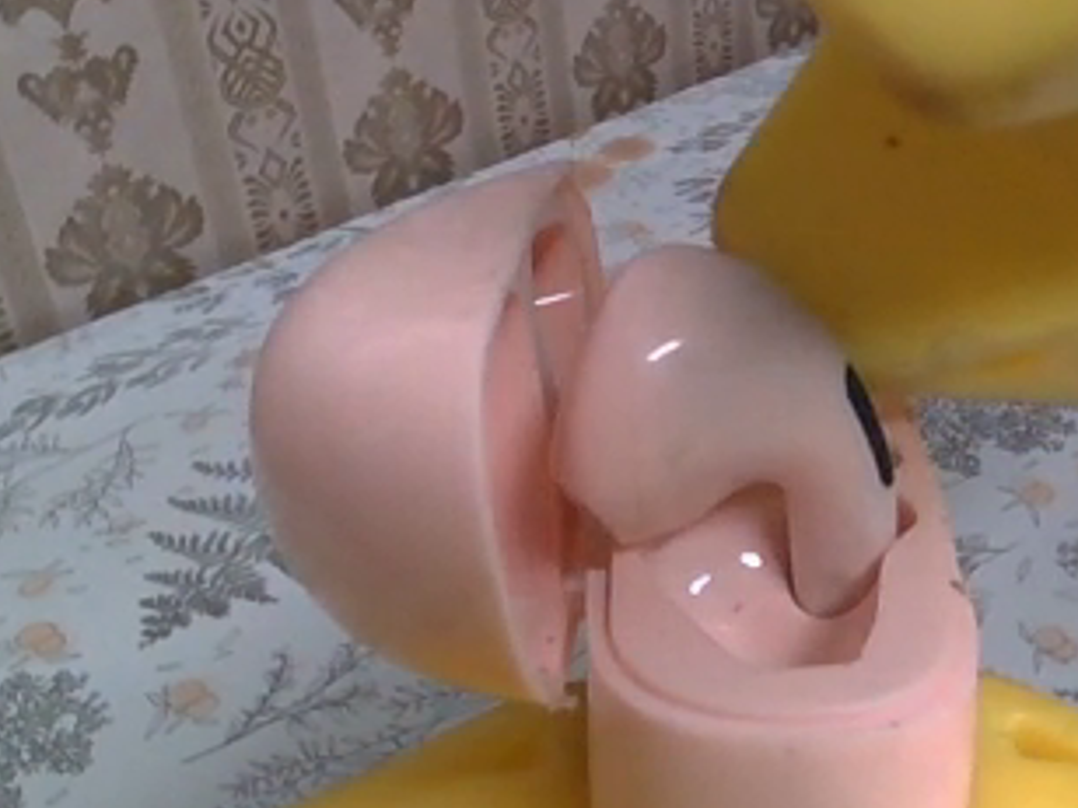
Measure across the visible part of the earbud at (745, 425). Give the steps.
Actual size ≈ 1.8 cm
Edge pixels: (579, 366), (889, 477)
Size in the image = √((889 − 579)² + (477 − 366)²) = 329 px
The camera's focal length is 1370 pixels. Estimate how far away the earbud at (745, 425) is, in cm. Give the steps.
Depth = focal length × actual size ÷ size in the image = 1370 × 1.8 ÷ 329 = 7.5 cm
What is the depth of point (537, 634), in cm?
6.5
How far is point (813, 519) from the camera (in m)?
0.07
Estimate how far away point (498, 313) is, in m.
0.07
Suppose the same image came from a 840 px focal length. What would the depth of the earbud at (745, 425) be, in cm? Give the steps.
Depth = focal length × actual size ÷ size in the image = 840 × 1.8 ÷ 329 = 4.6 cm
